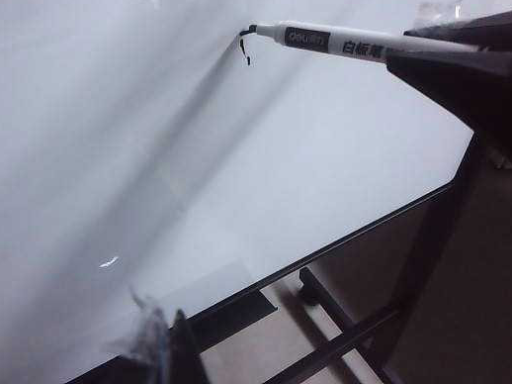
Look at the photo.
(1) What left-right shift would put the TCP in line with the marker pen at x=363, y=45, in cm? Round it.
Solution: Roughly 9 centimetres right.
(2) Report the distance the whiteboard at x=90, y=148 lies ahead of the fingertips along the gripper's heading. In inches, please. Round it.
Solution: The whiteboard at x=90, y=148: 7 inches.
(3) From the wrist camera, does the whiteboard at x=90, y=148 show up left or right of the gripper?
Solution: From what I can see, left.
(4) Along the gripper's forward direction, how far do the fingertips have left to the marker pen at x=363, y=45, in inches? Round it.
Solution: 7 inches more.
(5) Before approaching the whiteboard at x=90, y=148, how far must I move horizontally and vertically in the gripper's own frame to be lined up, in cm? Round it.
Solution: Go 7 centimetres left and 6 centimetres down.
